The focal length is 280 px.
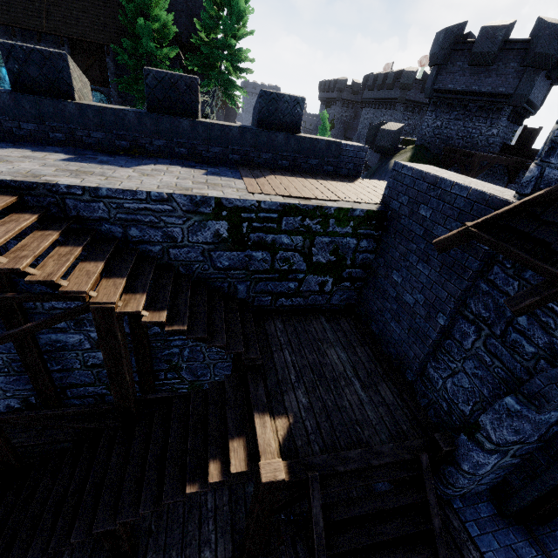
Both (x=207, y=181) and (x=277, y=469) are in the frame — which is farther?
(x=207, y=181)

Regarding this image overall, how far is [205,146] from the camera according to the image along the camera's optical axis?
8.01 metres

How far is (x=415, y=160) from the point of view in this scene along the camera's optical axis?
1941 centimetres

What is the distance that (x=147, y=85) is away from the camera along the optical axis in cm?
722

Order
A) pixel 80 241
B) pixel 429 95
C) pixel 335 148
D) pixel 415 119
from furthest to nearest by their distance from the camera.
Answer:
pixel 415 119, pixel 429 95, pixel 335 148, pixel 80 241

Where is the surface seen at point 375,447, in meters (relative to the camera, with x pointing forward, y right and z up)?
(4.52, 1.56, -2.73)

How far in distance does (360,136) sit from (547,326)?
46945 mm

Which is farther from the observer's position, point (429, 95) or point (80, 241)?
point (429, 95)

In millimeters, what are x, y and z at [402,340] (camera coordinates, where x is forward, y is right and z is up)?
(5977, 2643, -1317)

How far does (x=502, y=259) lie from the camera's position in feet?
13.4

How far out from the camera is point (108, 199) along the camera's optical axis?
5.02 m

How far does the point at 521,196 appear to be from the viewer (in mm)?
3943

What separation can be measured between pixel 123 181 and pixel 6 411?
22.5 ft

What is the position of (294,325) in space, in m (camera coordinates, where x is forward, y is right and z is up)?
(6.90, 0.38, -1.15)

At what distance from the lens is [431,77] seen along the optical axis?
19172 mm

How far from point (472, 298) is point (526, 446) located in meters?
2.27

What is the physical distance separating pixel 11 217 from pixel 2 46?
5194 mm

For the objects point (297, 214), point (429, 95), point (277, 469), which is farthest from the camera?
point (429, 95)

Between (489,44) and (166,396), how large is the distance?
2404 cm

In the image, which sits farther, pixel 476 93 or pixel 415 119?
pixel 415 119

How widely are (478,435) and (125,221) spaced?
6.89m

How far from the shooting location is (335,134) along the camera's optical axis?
53156 mm

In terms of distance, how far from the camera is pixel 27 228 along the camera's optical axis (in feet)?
16.4
